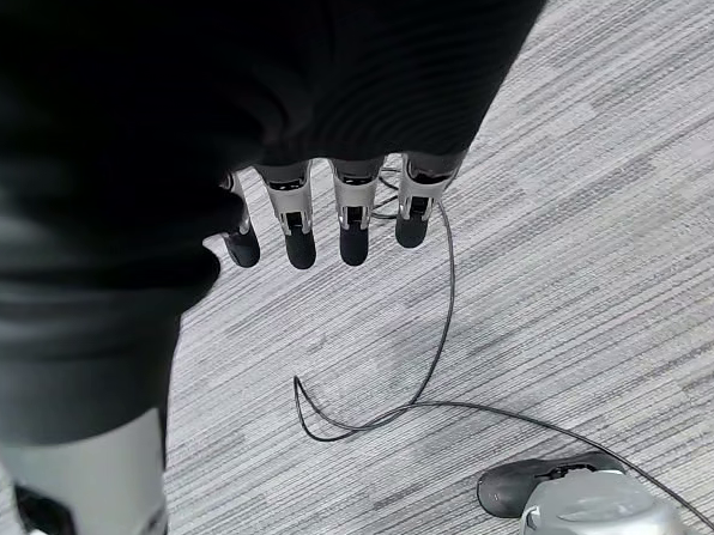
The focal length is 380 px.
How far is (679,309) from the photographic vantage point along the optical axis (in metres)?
0.537

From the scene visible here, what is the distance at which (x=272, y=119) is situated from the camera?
5.6 centimetres

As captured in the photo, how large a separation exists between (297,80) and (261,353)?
75.8 cm

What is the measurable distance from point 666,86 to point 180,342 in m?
1.016

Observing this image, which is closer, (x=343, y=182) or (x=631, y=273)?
(x=343, y=182)

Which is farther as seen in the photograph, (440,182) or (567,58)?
(567,58)

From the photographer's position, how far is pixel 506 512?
0.534 metres

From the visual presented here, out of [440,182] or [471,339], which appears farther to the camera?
[471,339]

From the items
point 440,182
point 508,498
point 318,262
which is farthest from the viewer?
point 318,262

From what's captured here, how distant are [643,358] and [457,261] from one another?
0.295 m

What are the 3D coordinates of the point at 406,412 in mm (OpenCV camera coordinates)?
(84, 247, 631)

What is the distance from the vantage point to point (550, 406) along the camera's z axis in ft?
1.845

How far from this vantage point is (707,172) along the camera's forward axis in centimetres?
56.1

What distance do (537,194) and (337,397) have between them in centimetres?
48.8

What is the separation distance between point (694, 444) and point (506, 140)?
52.2 cm

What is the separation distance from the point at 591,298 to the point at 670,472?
0.251m

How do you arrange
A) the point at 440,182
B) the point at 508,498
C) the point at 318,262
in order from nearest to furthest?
the point at 440,182 → the point at 508,498 → the point at 318,262

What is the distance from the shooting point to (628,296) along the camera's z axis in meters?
0.561

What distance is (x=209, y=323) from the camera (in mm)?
829

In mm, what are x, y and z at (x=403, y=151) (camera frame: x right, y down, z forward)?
(10, -25, 83)

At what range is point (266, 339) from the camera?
763 millimetres

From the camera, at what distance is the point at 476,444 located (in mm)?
585

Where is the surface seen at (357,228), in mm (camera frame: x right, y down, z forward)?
(0, -18, 178)
